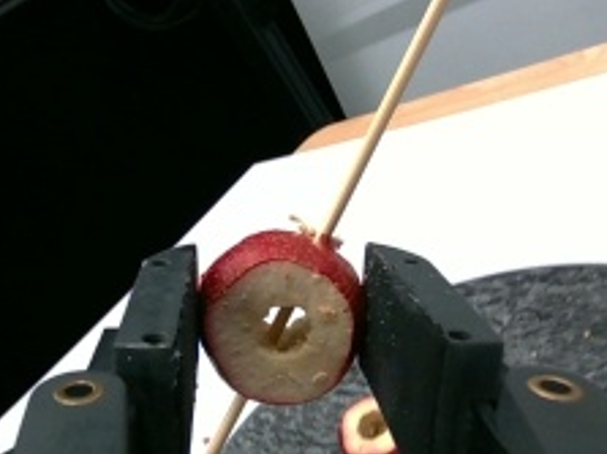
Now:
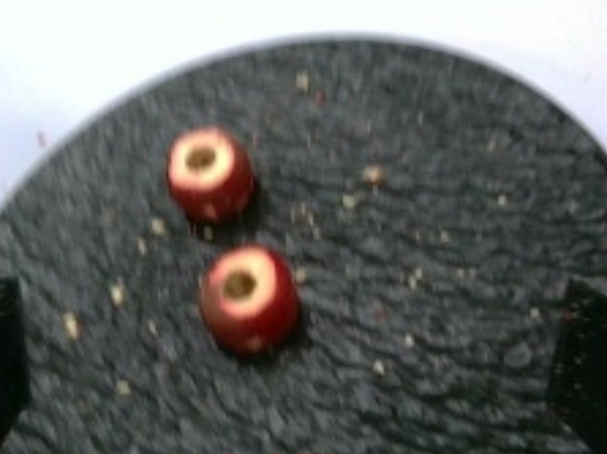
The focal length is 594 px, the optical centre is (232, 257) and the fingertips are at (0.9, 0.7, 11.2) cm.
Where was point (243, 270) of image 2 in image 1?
out of view
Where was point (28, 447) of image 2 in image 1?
out of view
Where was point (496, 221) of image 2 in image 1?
out of view
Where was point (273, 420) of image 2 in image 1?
out of view
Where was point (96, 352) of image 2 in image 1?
out of view
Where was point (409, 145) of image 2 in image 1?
[588, 364]
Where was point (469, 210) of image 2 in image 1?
out of view
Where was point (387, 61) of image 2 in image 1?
[527, 288]
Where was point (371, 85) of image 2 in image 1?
[520, 316]
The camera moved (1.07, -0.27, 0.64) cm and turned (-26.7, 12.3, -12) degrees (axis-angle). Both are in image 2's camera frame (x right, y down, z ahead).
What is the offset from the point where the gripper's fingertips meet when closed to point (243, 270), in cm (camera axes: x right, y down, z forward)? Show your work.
In image 1: out of view, so can't triangulate
Depth by eye ≈ 17.0 cm
Right of the camera = (x − centre x) × depth / focal length = (243 − 232) × 17.0 / 594 = 0.3 cm
Down from the camera = (y − centre y) × depth / focal length = (270 − 257) × 17.0 / 594 = 0.4 cm
Offset = (right, down, depth) − fingertips = (0.3, 0.4, 17.0) − (0.9, 0.7, 11.2) = (-0.6, -0.3, 5.8) cm
If I closed now, would that point be between the fingertips? no
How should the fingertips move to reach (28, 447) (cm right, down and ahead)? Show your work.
In image 1: out of view, so can't triangulate
Depth by eye ≈ 16.9 cm
Right of the camera = (x − centre x) × depth / focal length = (28 − 232) × 16.9 / 594 = -5.8 cm
Down from the camera = (y − centre y) × depth / focal length = (447 − 257) × 16.9 / 594 = 5.4 cm
Offset = (right, down, depth) − fingertips = (-5.8, 5.4, 16.9) − (0.9, 0.7, 11.2) = (-6.7, 4.7, 5.7) cm
If I closed now, would that point be between the fingertips? no
